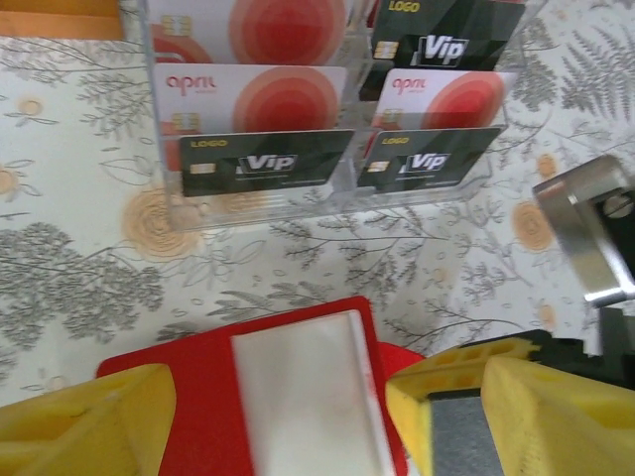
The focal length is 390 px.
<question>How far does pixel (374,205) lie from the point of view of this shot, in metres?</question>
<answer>0.251 m</answer>
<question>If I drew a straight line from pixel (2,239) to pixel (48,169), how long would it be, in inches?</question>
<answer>1.6 in</answer>
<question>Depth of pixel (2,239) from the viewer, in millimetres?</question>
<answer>184 mm</answer>
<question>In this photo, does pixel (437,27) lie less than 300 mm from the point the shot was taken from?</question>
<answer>yes</answer>
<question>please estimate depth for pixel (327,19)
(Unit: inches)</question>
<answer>6.8 in</answer>
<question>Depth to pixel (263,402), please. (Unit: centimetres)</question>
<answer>20.7 cm</answer>
